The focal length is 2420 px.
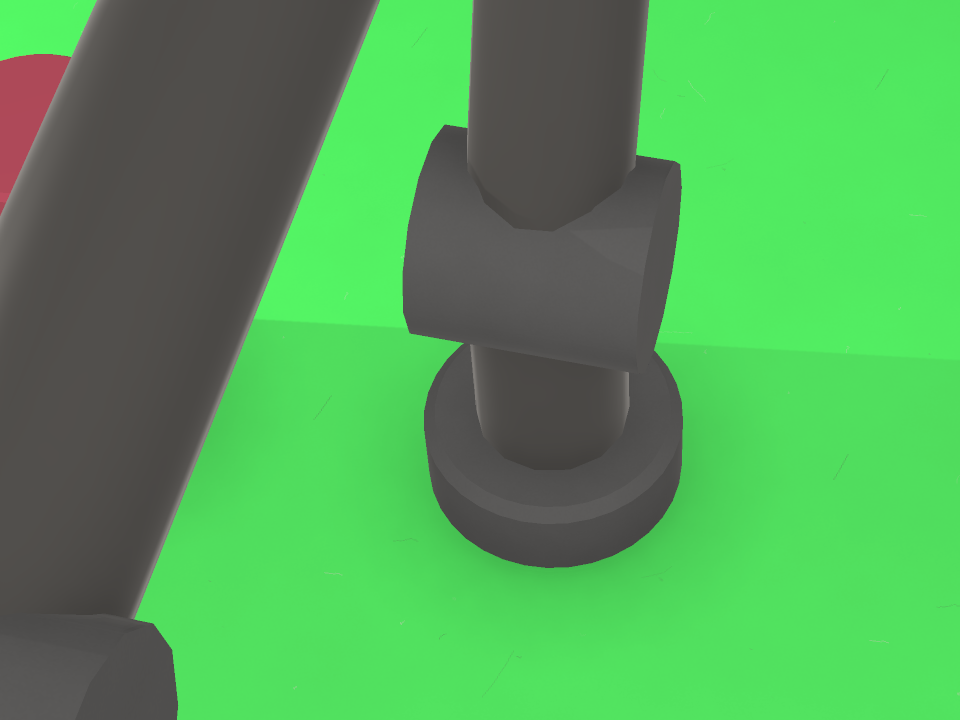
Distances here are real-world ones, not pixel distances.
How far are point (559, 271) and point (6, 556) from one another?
0.321 meters

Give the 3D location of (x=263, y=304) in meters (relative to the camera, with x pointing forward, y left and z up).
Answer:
(0.887, 0.079, 0.020)

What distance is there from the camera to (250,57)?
0.450 meters

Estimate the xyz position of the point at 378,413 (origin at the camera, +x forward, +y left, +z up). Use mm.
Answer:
(855, 36, -19)

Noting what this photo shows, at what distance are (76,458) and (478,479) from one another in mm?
382

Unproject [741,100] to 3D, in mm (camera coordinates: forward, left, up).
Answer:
(935, -101, 100)

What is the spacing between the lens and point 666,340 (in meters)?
0.868

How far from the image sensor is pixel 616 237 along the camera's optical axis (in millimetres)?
706

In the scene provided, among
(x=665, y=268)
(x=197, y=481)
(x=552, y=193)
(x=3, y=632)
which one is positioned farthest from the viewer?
(x=197, y=481)

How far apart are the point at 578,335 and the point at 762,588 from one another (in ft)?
0.447

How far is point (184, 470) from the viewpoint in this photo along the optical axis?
1.440 ft

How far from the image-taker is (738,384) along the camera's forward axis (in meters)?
0.854

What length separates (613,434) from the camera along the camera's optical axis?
2.610 feet

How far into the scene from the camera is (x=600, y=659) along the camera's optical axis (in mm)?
791

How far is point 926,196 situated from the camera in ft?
2.957

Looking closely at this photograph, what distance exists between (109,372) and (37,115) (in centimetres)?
33.5

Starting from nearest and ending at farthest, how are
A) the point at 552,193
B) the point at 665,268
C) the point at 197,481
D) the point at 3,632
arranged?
the point at 3,632 → the point at 552,193 → the point at 665,268 → the point at 197,481

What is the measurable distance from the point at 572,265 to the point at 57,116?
278 mm

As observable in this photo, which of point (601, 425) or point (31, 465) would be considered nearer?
point (31, 465)

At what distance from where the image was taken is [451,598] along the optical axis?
0.808 metres

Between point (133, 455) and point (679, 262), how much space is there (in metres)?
0.484

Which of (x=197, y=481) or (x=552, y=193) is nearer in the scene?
(x=552, y=193)
